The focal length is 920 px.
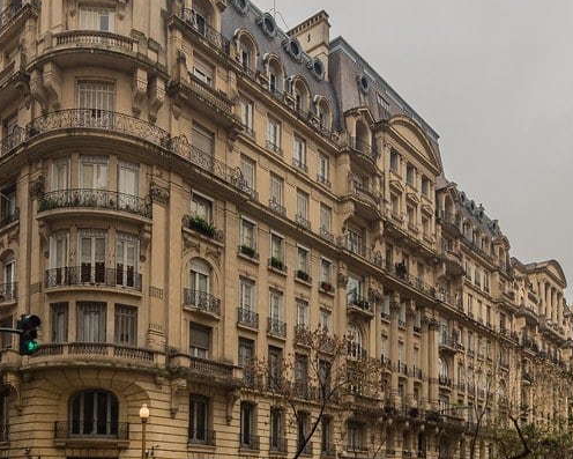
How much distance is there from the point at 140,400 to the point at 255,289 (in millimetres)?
10906

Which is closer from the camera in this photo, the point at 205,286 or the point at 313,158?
the point at 205,286

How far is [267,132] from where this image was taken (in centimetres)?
5159

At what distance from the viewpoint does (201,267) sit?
149 feet

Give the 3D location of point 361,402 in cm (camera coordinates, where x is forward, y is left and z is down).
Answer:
(5650, -450, 1048)

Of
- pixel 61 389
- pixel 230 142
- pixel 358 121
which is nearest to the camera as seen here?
pixel 61 389

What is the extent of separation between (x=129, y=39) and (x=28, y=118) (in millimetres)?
6220

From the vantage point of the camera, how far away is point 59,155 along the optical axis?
135 ft

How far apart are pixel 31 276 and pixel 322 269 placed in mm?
20240

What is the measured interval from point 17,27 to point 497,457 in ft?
154

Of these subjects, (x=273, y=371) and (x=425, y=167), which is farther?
(x=425, y=167)

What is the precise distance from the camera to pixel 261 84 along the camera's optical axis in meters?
50.5

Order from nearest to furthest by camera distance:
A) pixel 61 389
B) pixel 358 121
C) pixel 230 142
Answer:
pixel 61 389
pixel 230 142
pixel 358 121

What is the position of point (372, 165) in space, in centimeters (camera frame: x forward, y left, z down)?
(6014, -562, -418)

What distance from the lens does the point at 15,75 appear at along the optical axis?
42.3 m

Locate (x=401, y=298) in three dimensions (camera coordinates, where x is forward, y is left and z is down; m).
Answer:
(65.30, -8.09, 4.85)

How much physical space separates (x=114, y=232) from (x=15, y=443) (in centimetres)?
1000

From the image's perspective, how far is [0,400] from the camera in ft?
139

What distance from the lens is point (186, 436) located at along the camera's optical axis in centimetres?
4244

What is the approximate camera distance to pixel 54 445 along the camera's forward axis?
128 ft

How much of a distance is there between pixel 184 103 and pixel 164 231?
6.58 metres

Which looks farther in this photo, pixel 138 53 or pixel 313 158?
pixel 313 158

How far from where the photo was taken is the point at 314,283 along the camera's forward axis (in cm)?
5458
